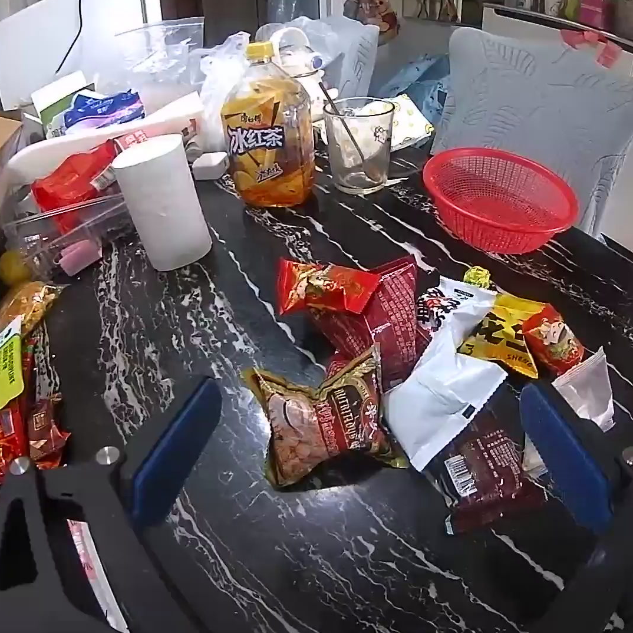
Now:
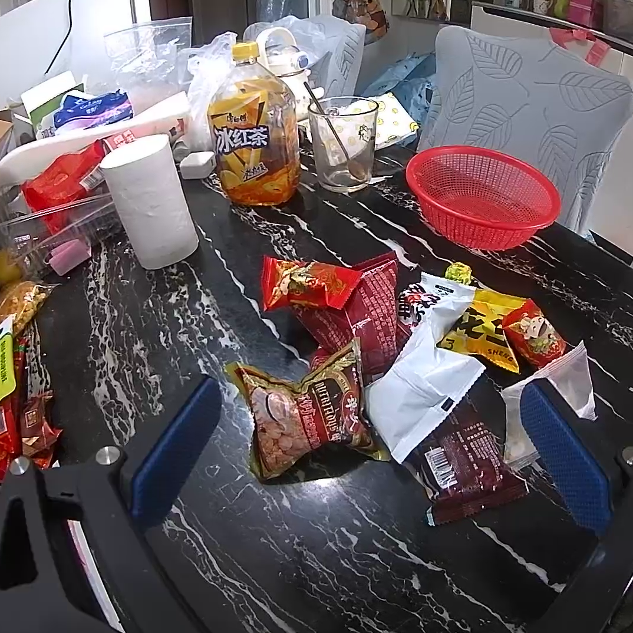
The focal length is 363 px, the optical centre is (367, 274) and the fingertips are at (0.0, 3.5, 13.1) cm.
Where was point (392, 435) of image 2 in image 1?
[412, 442]
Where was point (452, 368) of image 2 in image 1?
[474, 374]
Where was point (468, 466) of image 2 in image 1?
[488, 474]
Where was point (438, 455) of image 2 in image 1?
[457, 463]
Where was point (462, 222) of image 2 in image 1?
[480, 225]
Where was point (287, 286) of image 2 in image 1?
[304, 289]
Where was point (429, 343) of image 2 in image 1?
[450, 348]
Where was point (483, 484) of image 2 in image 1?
[502, 492]
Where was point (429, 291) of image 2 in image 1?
[448, 295]
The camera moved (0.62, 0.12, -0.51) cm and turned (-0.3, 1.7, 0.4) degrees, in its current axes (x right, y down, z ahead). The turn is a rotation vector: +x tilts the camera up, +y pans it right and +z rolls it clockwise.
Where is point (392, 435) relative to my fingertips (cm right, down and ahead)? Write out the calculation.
In image 1: (412, 442)
Lens distortion: too large to triangulate
Depth by eye ≈ 20.5 cm
Right of the camera ≈ 1.5 cm
Down from the camera ≈ 9.8 cm
Offset = (right, down, depth) − fingertips = (1.5, 9.8, 20.5) − (0.0, 3.5, 13.1) = (1.5, 6.3, 7.4) cm
Between the fingers? no
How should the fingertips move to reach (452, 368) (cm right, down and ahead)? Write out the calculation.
In image 1: (474, 374)
Lens distortion: too large to triangulate
Depth by eye ≈ 20.7 cm
Right of the camera ≈ 5.0 cm
Down from the camera ≈ 5.6 cm
Offset = (right, down, depth) − fingertips = (5.0, 5.6, 20.7) − (0.0, 3.5, 13.1) = (5.0, 2.1, 7.6) cm
Between the fingers? no
